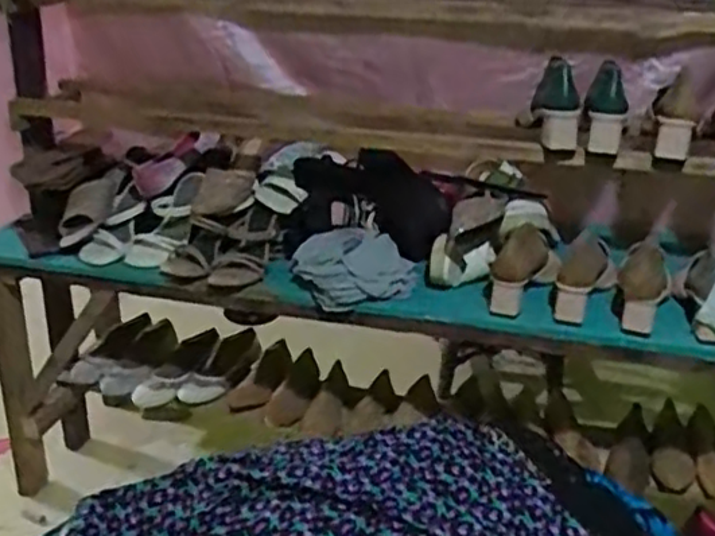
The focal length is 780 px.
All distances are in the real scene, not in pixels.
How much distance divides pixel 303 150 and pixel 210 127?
0.189m

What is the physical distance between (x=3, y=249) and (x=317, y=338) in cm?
68.4

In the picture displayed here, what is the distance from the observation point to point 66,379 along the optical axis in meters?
1.735

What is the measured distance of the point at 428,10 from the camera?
141.6 cm

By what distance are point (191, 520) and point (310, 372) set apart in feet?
3.061

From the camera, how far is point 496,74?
1589 mm

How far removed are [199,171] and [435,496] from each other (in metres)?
0.909

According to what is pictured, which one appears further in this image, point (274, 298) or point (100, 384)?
point (100, 384)

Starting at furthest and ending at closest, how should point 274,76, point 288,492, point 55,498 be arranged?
point 55,498, point 274,76, point 288,492

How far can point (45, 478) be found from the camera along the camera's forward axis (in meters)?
1.881

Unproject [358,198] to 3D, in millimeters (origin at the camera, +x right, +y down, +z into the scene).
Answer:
(3, -130, 1459)

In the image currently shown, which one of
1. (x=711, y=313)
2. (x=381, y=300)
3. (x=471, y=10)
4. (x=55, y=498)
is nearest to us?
(x=711, y=313)

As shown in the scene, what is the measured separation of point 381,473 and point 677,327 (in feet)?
2.019

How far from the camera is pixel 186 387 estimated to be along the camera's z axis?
5.517 feet

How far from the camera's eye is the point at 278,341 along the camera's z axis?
5.899ft

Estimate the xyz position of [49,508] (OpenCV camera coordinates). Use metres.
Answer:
(-0.725, 0.565, 1.838)

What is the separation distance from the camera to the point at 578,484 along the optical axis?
1.025 metres

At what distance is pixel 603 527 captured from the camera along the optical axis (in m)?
1.032

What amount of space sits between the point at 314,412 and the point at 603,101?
2.842 ft

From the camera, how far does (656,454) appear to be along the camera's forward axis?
152.3 centimetres

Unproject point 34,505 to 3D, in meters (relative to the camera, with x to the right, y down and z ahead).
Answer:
(-0.745, 0.548, 1.802)

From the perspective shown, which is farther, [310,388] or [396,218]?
[310,388]

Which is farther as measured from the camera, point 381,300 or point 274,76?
point 274,76
